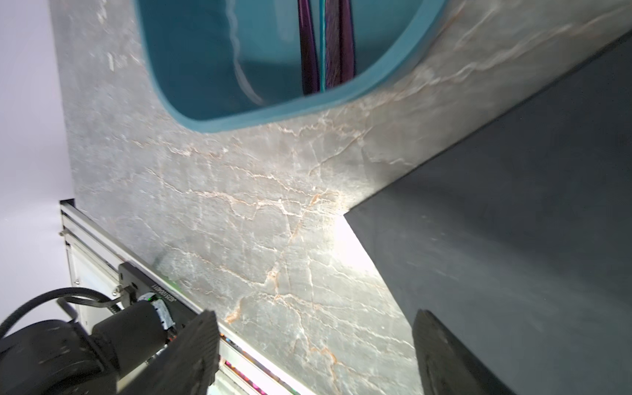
From the viewpoint of this photo, the black paper napkin @ (532, 218) is 4.7 inches away.
The range from the camera to the surface at (552, 73) is 4.2 inches.
From the look of it, the surface at (505, 192) is 4.9 inches from the camera.
Taking depth into account, the surface at (58, 271) and the black paper napkin @ (532, 218) are 28.6 inches apart.
distance from the surface at (552, 73) to the surface at (522, 76) is roughly 0.4 inches
